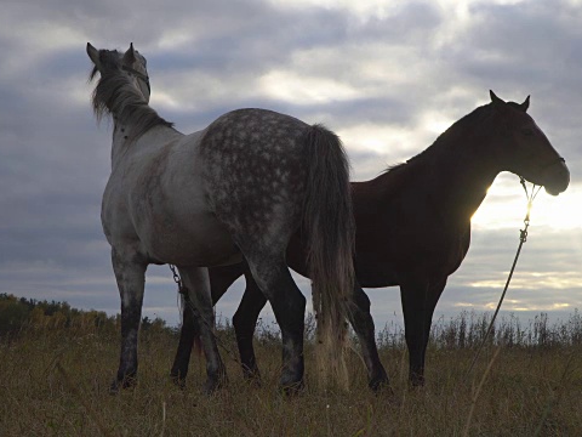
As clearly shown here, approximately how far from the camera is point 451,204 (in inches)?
257

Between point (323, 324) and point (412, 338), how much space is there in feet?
3.39

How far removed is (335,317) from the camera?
5.39 meters

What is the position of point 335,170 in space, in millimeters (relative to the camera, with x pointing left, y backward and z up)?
(-298, -5259, 323)

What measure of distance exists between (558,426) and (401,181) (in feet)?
9.91

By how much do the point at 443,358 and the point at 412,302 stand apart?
4.62 metres

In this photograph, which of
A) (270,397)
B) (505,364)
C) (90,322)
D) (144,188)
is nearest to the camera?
(270,397)

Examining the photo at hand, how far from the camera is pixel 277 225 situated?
17.2 feet

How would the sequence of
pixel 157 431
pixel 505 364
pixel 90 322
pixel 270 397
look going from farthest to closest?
pixel 90 322 → pixel 505 364 → pixel 270 397 → pixel 157 431

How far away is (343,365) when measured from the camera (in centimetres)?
544

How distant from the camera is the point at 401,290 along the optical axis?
6330mm

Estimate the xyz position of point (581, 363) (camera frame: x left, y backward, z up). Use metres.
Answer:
(-3.63, -9.72, -1.81)

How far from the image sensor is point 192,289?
21.6 feet

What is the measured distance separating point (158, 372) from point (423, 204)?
3.51 meters

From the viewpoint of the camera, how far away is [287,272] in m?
5.26

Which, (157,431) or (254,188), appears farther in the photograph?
(254,188)

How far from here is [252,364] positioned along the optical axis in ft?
22.5

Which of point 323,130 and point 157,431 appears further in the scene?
point 323,130

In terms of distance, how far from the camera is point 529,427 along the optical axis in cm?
406

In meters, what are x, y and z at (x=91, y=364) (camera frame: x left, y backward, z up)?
(2.31, -9.08, -1.69)

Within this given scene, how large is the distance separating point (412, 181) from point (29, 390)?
360 centimetres

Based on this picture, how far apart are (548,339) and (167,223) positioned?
10130 mm
